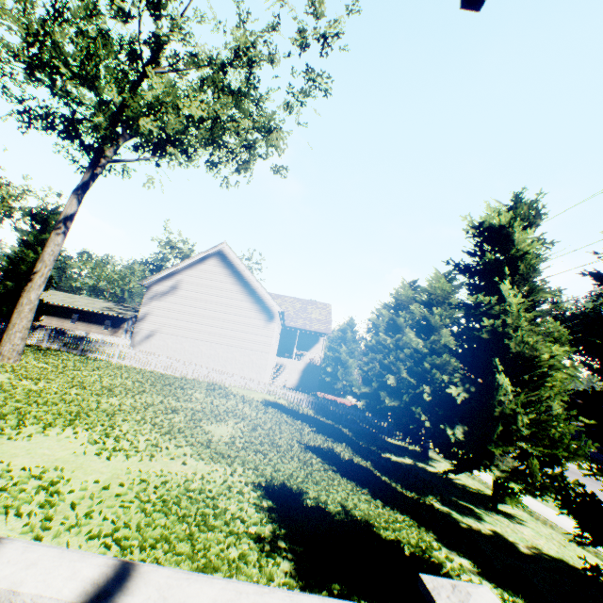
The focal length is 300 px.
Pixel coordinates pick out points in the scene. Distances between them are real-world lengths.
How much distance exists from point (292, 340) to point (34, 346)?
74.2 ft

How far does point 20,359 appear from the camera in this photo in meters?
12.8

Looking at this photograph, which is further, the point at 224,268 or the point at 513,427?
the point at 224,268

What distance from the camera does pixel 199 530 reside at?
434 cm

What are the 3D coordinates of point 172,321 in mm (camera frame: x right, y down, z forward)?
(-9684, 1525, 22703)

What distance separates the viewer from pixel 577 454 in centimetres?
988

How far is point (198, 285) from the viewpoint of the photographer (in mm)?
23328

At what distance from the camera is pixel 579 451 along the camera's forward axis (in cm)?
983

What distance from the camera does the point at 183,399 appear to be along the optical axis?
487 inches

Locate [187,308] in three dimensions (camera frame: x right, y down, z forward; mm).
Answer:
(-8643, 538, 22953)

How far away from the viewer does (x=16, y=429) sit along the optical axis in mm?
5965

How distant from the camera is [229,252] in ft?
76.8

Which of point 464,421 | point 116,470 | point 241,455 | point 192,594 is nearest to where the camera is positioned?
point 192,594

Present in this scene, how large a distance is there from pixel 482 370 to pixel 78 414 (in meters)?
12.9

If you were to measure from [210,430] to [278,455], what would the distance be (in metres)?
2.31

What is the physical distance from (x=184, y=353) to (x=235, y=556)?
19809 mm

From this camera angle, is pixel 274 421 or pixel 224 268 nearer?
pixel 274 421

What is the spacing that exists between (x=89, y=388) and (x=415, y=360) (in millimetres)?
15072

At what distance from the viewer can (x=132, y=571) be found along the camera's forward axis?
1.70m

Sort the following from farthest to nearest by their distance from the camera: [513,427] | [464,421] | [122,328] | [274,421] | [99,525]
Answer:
[122,328] → [274,421] → [464,421] → [513,427] → [99,525]

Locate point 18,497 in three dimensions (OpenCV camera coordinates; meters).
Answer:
(-3.75, 2.60, 3.99)

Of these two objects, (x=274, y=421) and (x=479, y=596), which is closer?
(x=479, y=596)

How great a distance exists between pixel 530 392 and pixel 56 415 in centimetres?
1469
